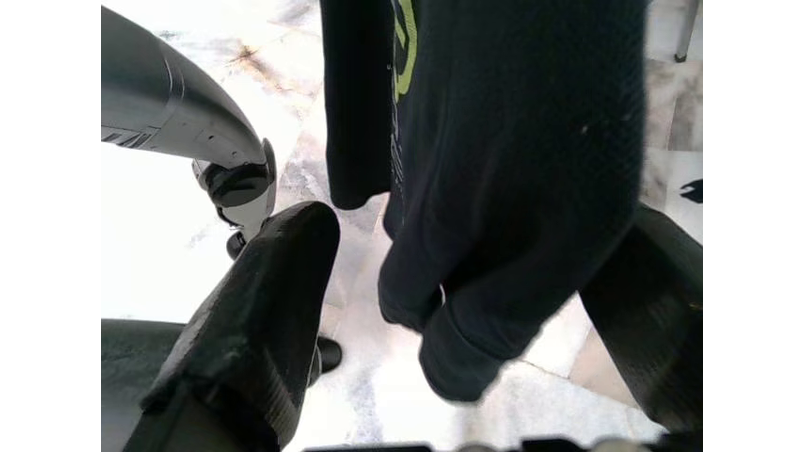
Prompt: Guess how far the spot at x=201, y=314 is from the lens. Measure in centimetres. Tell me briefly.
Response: Somewhere near 7 centimeters.

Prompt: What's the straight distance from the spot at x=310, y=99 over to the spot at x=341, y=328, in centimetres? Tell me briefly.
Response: roughly 55 centimeters

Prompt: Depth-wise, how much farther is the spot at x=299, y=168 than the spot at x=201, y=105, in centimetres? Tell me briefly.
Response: By about 53 centimeters.

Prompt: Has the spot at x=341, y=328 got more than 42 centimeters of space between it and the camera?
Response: yes

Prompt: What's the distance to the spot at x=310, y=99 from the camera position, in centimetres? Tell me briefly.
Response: Looks like 92 centimeters.

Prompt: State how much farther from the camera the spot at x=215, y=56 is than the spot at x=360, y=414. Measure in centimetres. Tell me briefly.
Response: Looks like 25 centimeters.

